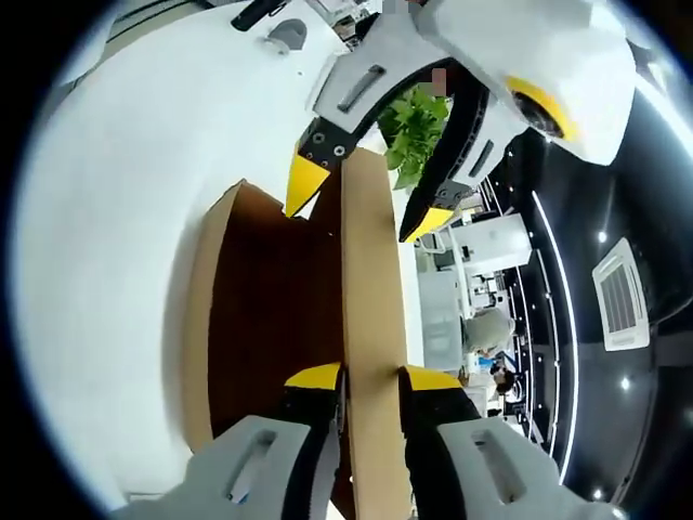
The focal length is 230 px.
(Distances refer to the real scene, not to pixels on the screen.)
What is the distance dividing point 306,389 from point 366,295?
0.201 ft

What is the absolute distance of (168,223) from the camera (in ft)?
0.636

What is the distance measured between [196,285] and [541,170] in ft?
16.351

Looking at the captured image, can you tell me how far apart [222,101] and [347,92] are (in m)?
0.372

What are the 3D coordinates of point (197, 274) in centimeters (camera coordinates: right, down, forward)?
(-17.1, 0.9, 19.8)

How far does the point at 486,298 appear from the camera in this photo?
16.233 feet

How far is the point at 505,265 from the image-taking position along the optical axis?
468.0 cm

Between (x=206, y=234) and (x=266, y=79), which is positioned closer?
(x=206, y=234)

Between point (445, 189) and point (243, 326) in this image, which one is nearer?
point (445, 189)

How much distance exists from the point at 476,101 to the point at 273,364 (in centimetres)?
31.8

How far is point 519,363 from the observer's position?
3.962m

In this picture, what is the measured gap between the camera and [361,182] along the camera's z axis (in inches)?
6.09

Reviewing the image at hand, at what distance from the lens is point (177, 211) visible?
205 millimetres

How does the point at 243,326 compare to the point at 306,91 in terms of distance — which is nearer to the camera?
the point at 243,326

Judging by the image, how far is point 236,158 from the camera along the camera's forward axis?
29.6cm

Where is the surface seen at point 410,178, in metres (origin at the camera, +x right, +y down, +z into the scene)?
(0.145, -0.249, 0.609)

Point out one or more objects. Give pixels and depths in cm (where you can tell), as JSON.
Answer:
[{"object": "square ceiling vent", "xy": [619, 298]}, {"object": "white table", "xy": [120, 249]}, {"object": "lid", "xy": [374, 314], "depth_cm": 12.4}, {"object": "shoe box", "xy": [271, 314], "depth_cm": 27.5}]

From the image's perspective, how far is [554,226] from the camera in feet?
10.241
